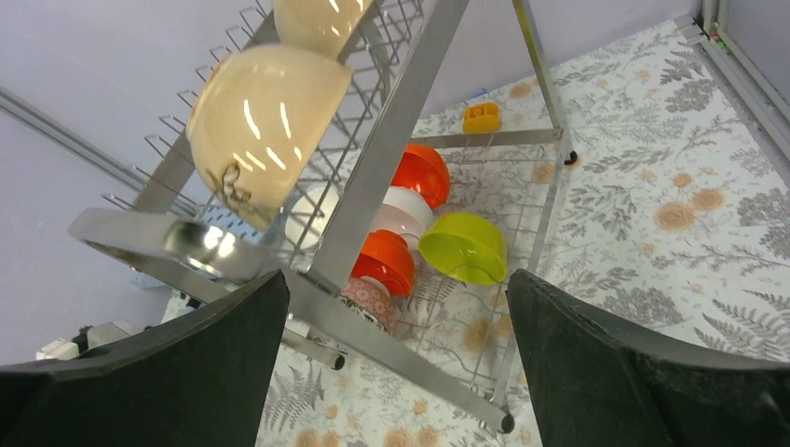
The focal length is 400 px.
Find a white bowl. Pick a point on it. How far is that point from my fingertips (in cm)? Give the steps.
Where the fingertips would meet: pixel (396, 277), depth ≈ 14.9 cm
White bowl: pixel (404, 216), depth ≈ 52.8 cm
Ahead = object depth - fingertip depth = 52.8 - 14.9 = 37.9 cm
Right of the fingertips ≈ 0.9 cm
Down from the fingertips ≈ -3.4 cm
Straight-line distance = √(ahead² + right² + down²) = √(37.9² + 0.9² + (-3.4)²) = 38.1 cm
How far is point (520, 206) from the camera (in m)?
0.599
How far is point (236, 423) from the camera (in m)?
0.103
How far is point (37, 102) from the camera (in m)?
0.792
